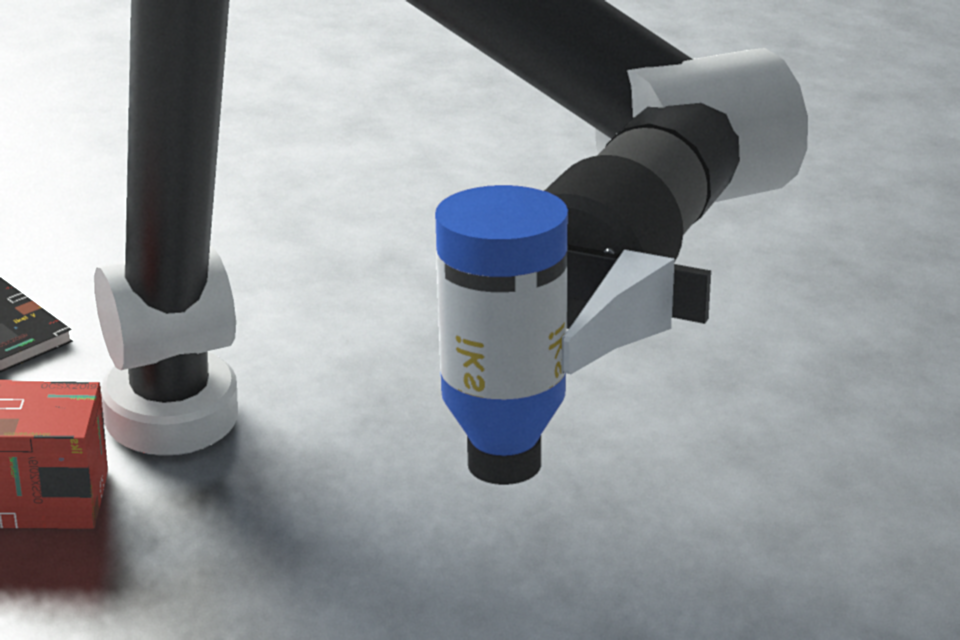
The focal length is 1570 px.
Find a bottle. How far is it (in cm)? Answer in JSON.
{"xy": [502, 322], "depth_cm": 57.7}
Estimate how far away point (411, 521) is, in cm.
108.2
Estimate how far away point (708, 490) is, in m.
1.129
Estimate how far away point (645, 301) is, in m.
0.631
